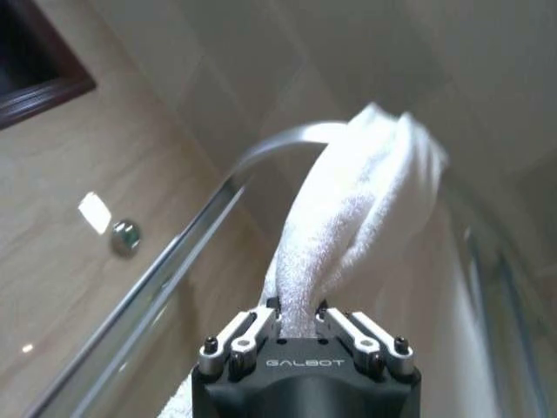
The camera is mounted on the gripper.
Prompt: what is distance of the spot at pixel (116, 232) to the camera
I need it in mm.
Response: 925 millimetres

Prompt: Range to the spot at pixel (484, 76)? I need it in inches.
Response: 30.5 inches

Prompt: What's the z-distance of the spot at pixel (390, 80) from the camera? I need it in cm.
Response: 86.9 centimetres

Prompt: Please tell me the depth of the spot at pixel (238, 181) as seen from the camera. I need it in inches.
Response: 30.8 inches

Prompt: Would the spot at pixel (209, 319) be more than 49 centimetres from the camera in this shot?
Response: Yes

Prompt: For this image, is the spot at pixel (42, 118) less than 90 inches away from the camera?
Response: Yes

